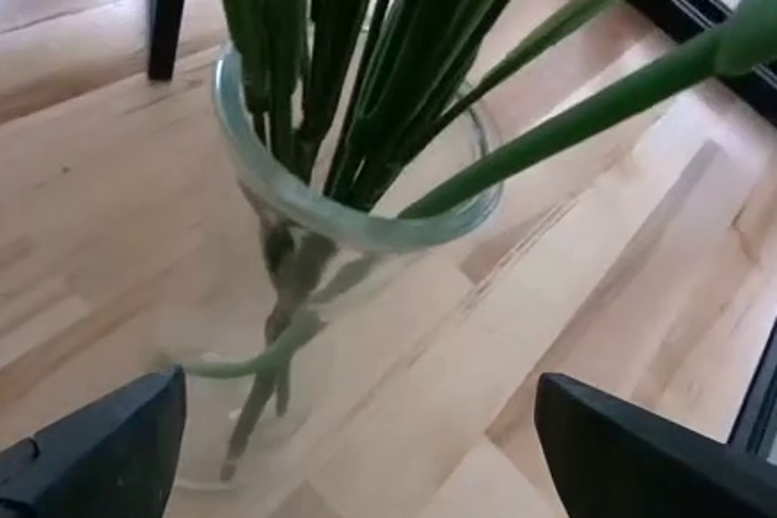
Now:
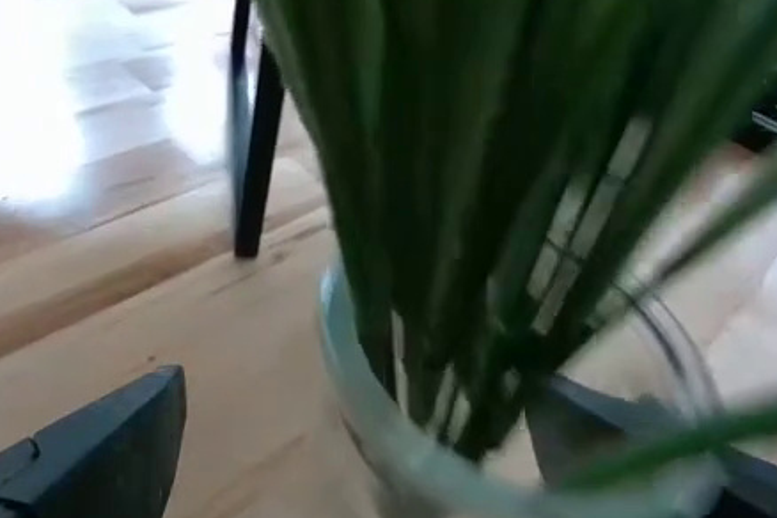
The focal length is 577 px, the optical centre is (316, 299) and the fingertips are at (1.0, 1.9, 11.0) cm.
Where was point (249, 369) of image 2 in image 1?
[162, 186]
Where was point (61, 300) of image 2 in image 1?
out of view
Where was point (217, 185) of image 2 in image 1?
[129, 3]
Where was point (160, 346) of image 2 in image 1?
[75, 160]
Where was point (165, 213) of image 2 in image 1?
[75, 28]
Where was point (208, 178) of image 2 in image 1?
out of view
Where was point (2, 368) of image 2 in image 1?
out of view
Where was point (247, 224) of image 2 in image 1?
[160, 44]
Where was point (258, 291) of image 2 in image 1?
[172, 114]
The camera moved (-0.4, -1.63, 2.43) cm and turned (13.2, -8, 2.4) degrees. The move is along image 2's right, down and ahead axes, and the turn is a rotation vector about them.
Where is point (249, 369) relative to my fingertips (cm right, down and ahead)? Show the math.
Same point in image 1: (162, 186)
Lens distortion: small
Without the rotation = (162, 186) rotated by (-13.2, 8, -2.4) degrees = (246, 326)
Parallax in y = 326 - 369 = -43 px
Pixels from centre = 326 - 299 = 27 px
Depth = (focal length * move down - pixels from centre * move ahead) / parallax = (577 * (-1.63) - 27 * 2.43) / (-43) = (-940.51 - 65.61) / (-43) = -1006.12 / (-43) = 23.4 cm
Right of the camera = (x - centre x) * depth / focal length = (249 - 316) * 23.4 / 577 = -2.7 cm
Down from the camera = (y - centre y) * depth / focal length = (369 - 299) * 23.4 / 577 = 2.8 cm
From the fingertips = (right, down, depth) - fingertips = (-2.7, 2.8, 23.4) - (1.0, 1.9, 11.0) = (-3.7, 0.9, 12.4) cm
Between the fingers? no
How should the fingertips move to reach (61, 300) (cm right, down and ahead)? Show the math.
Same point in image 1: out of view, so can't triangulate
Depth by eye ≈ 23.3 cm
Right of the camera = (x - centre x) * depth / focal length = (61 - 316) * 23.3 / 577 = -10.3 cm
Down from the camera = (y - centre y) * depth / focal length = (300 - 299) * 23.3 / 577 = 0.0 cm
From the fingertips = (right, down, depth) - fingertips = (-10.3, 0.0, 23.3) - (1.0, 1.9, 11.0) = (-11.3, -1.9, 12.3) cm
Between the fingers? no
